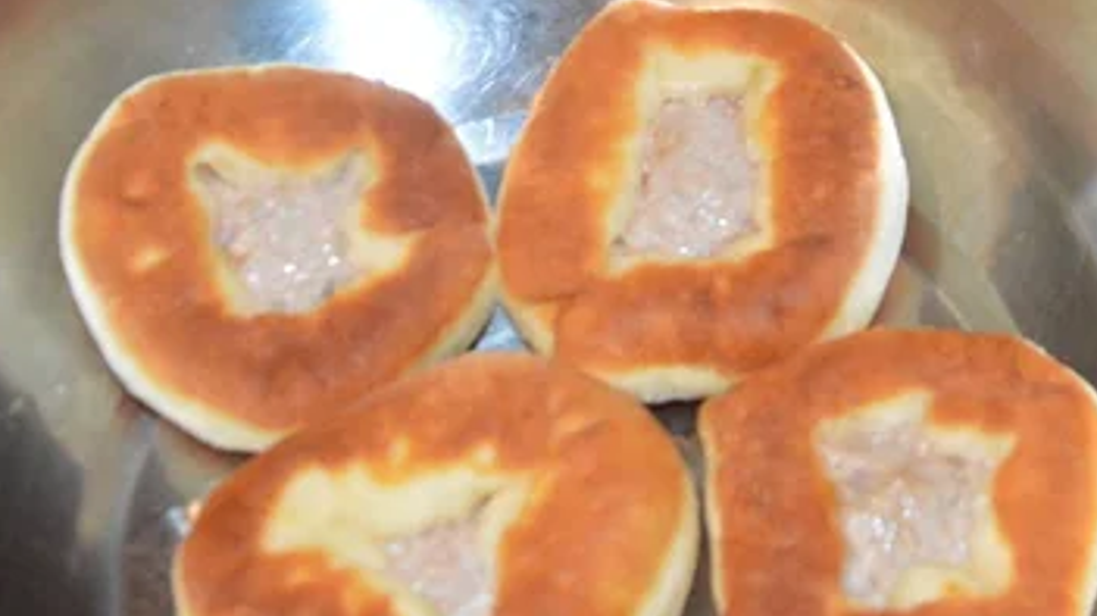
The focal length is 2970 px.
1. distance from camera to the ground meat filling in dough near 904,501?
0.629m
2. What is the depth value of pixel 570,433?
0.637m
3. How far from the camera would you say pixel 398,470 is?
0.631m
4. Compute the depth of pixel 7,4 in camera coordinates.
0.673m
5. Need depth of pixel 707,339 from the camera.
0.655m
